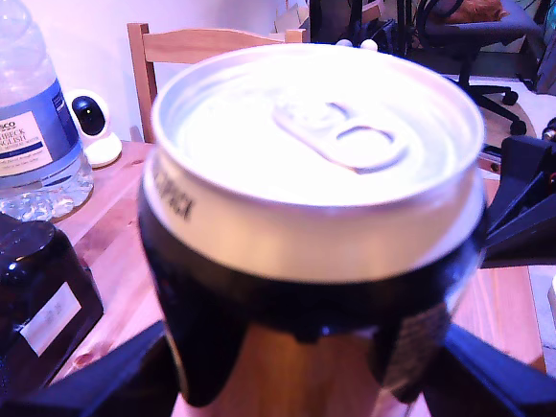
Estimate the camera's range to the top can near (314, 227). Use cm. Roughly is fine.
6
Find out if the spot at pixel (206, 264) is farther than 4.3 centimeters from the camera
Yes
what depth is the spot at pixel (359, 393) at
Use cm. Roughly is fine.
7
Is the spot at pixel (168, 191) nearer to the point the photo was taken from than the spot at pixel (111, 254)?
Yes
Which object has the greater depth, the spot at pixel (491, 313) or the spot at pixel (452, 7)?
spot at pixel (452, 7)
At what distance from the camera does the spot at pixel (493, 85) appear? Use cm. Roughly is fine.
236
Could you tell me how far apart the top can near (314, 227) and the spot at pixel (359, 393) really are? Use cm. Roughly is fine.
3
